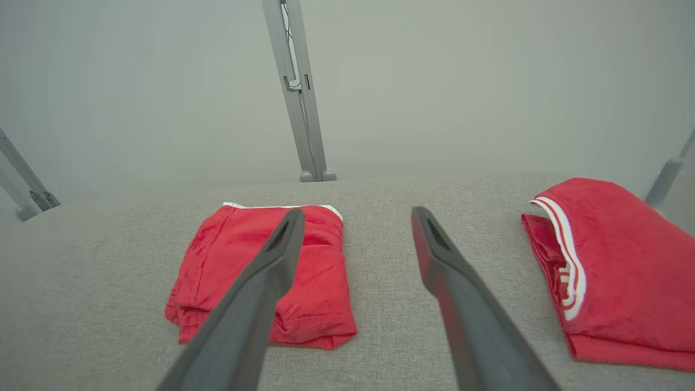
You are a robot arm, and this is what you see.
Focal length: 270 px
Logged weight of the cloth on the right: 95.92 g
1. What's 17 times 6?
102
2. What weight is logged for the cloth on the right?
95.92 g
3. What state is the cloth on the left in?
Folded
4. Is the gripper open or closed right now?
The gripper is open, with a clear gap between its fingers.
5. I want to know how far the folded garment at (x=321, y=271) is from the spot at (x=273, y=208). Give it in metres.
0.117
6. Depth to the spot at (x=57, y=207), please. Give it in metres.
0.522
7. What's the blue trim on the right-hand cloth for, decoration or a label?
The trim isn't blue, it's mostly white.
